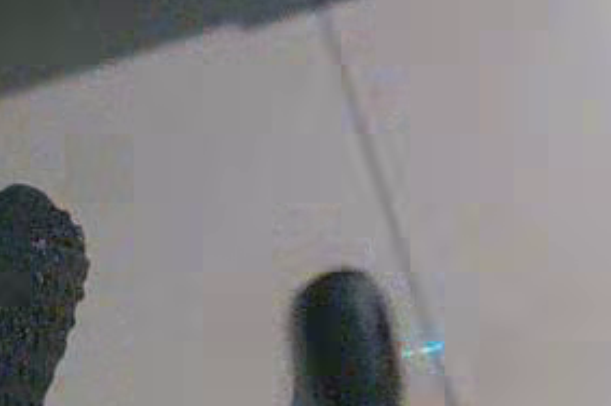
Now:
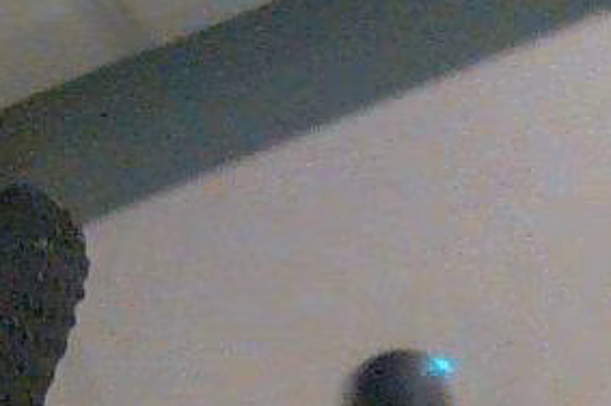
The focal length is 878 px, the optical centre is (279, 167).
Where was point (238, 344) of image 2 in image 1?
out of view
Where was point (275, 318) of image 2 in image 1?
out of view
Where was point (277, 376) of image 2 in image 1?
out of view
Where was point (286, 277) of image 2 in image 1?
out of view
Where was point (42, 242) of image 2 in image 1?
on the gripper
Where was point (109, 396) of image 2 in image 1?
out of view
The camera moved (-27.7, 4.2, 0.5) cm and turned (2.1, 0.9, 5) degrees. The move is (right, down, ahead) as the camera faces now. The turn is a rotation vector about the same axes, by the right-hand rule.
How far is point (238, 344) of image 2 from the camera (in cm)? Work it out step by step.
In image 1: out of view, so can't triangulate
Depth by eye ≈ 65.5 cm
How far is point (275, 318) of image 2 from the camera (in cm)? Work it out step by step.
In image 1: out of view, so can't triangulate
Depth by eye ≈ 65.6 cm
